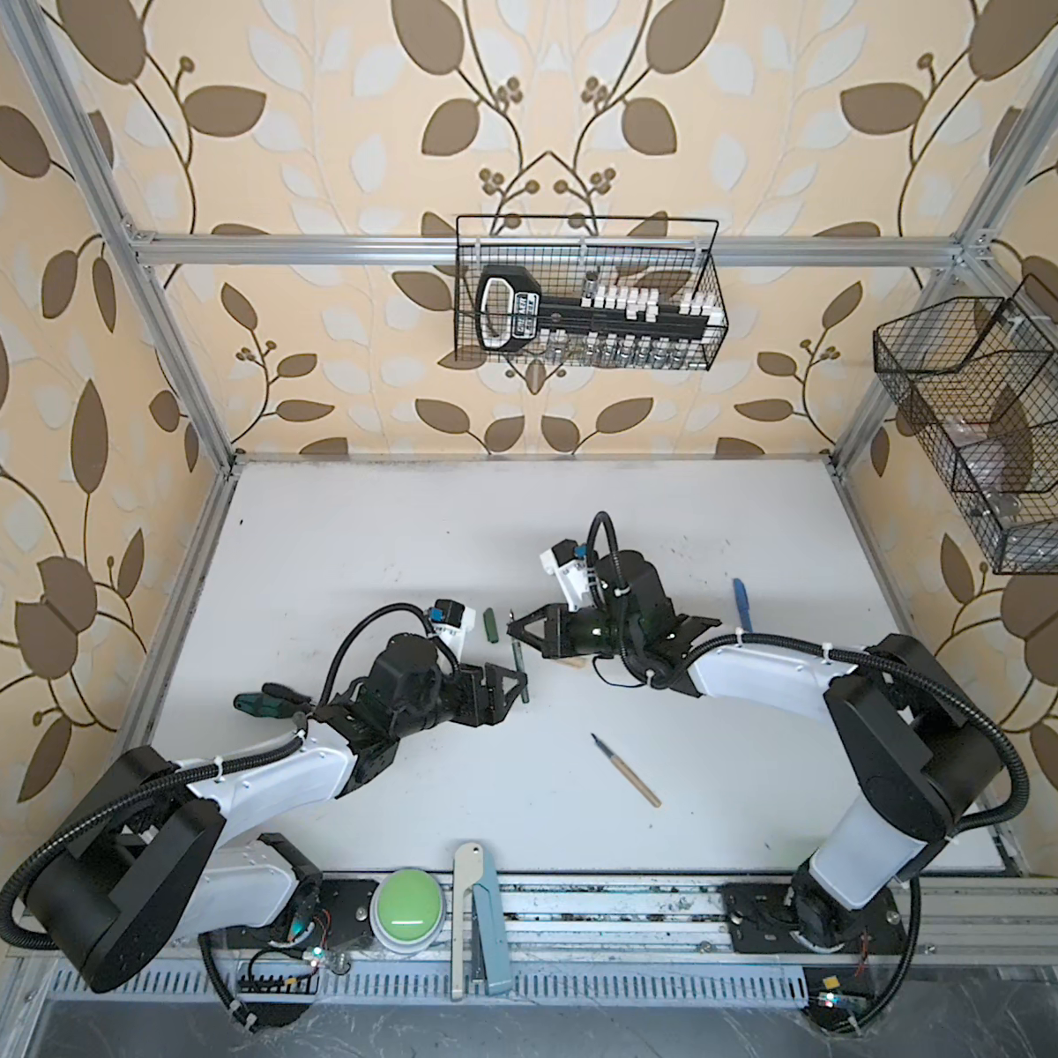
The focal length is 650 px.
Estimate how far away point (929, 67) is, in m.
0.772
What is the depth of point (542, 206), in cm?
89.8
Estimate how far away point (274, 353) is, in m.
1.087
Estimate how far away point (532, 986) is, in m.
0.711
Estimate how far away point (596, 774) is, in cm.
85.9
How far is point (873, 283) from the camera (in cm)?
99.4
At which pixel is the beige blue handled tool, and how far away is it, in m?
(471, 880), 0.746 m
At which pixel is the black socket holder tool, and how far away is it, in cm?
(512, 313), 85.2 cm
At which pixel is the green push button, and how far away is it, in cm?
(408, 904), 73.9 cm
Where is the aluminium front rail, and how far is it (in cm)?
(557, 917), 75.9 cm
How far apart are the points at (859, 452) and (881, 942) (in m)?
0.807
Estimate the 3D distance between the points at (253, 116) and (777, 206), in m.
0.704
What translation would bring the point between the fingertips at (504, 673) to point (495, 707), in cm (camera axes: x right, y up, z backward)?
-1.3, -1.8, 9.6
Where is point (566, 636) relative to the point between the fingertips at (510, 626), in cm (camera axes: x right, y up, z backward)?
6.7, 0.2, 8.4
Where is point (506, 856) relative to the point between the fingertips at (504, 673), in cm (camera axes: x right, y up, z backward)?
0.1, -21.3, 5.4
